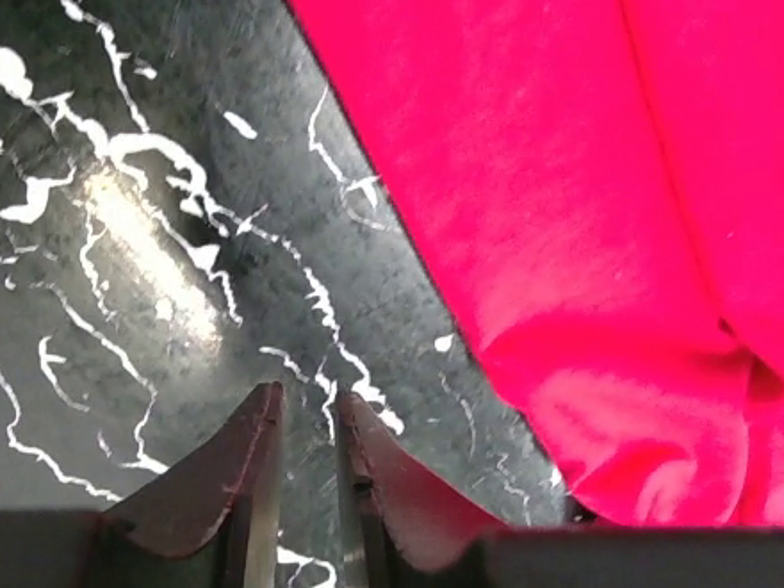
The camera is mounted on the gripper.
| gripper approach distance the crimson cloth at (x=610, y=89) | 9 centimetres |
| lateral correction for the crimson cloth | right |
